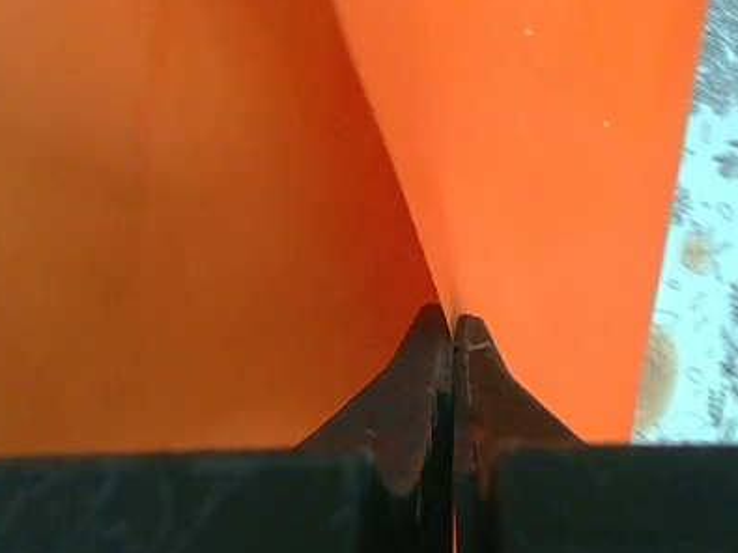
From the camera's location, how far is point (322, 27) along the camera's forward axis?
0.578 feet

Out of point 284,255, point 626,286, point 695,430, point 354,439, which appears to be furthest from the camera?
point 695,430

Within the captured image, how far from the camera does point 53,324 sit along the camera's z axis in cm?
16.2

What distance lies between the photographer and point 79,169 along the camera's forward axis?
0.160 metres

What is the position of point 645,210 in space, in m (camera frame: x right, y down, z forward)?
(0.095, -0.023, 0.243)

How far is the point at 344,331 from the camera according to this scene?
7.41 inches

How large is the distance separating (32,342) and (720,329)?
0.230m

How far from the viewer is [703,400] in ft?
0.873

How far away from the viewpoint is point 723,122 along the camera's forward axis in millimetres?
259

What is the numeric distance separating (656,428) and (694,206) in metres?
0.082

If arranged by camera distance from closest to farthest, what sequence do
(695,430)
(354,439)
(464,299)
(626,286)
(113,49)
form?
(354,439), (113,49), (464,299), (626,286), (695,430)

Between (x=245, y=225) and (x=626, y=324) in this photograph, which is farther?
(x=626, y=324)

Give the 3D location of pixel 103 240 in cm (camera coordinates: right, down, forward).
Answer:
(-5.7, -0.8, 16.4)

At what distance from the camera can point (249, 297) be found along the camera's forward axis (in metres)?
0.178

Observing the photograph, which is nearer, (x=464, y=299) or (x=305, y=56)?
(x=305, y=56)

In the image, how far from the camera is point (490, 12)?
7.88 inches

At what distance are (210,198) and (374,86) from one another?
0.165 feet

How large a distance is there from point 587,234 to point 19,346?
161 millimetres

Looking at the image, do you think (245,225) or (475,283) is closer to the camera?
(245,225)

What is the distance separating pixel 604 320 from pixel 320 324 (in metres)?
0.104

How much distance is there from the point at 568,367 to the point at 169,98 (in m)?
0.144

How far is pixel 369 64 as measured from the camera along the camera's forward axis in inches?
7.24

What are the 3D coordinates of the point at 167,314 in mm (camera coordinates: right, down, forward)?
(-45, 8, 171)
